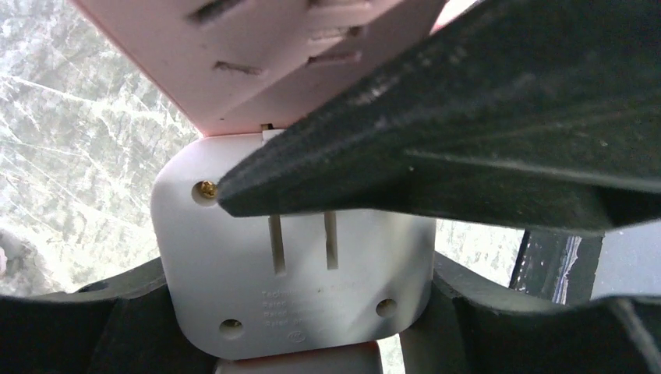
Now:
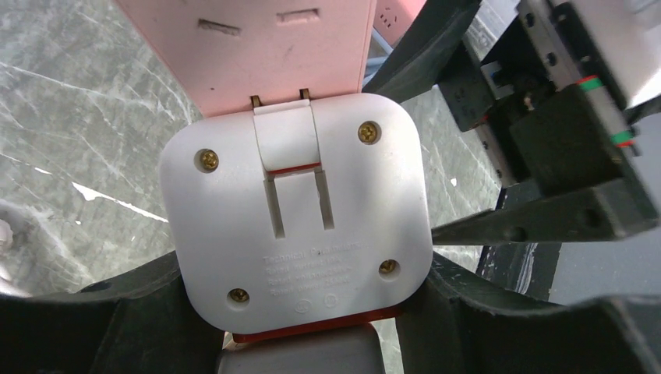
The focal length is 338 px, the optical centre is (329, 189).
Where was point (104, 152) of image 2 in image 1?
[108, 168]
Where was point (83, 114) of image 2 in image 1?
[87, 128]
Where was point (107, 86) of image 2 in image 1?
[113, 97]
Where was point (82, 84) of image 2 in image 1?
[86, 95]
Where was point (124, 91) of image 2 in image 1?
[131, 103]
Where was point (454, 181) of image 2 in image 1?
hidden
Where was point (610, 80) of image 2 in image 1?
out of view
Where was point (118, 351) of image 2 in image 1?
on the gripper
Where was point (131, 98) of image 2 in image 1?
[138, 110]
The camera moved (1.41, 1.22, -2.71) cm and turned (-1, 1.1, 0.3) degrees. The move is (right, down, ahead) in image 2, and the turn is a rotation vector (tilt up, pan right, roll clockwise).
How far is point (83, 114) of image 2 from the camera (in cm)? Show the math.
Same point in image 1: (87, 128)
Lens distortion: small
Without the rotation = (87, 128) rotated by (1, -1.1, -0.3) degrees = (76, 122)
Parallax in y = 122 - 114 = 8 px, too small to triangulate
Estimated depth: about 29.3 cm
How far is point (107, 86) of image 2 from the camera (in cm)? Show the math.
Same point in image 1: (113, 97)
Lens distortion: small
Without the rotation = (113, 97) rotated by (1, -1.1, -0.3) degrees = (102, 91)
Parallax in x = 102 - 107 = -5 px, too small to triangulate
Estimated depth: about 30.1 cm
